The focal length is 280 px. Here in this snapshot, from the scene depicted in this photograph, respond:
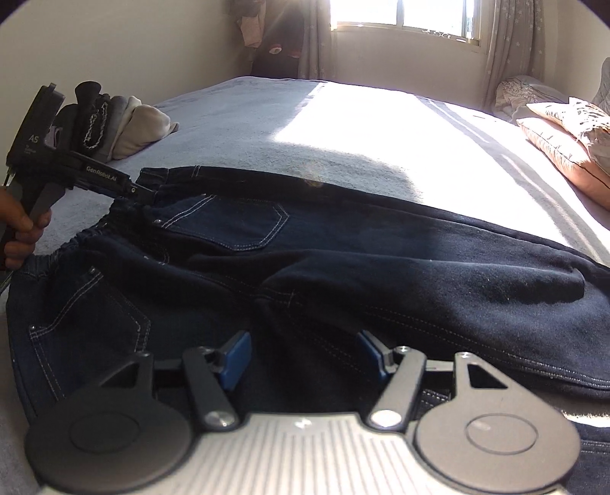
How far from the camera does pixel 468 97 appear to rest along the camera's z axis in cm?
170.6

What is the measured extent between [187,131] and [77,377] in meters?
0.651

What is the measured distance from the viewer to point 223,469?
0.134 ft

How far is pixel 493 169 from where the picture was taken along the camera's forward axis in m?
0.446

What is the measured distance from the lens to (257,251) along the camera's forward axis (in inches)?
9.64

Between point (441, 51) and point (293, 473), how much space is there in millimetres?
2594

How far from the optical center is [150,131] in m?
0.526

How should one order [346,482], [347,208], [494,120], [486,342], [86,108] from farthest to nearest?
1. [494,120]
2. [86,108]
3. [347,208]
4. [486,342]
5. [346,482]

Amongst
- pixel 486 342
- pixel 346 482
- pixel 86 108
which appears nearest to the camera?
pixel 346 482

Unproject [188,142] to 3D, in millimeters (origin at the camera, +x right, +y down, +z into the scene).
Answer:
(-245, -265, 527)

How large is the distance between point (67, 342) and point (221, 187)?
0.250 metres

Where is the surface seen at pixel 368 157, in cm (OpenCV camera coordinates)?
(10.7, -18.3, 44.0)

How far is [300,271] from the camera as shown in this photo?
194 millimetres

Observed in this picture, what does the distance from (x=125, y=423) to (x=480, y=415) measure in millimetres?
82

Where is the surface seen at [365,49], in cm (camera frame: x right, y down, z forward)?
(51.3, -183.3, 182.7)

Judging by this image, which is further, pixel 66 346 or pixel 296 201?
pixel 296 201

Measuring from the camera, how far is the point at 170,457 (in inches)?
1.62

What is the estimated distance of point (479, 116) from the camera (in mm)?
979

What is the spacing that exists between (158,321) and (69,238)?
0.813ft

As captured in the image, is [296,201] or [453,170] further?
[453,170]

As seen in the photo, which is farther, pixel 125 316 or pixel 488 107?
pixel 488 107

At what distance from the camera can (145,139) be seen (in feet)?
1.750

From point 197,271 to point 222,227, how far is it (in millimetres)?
72
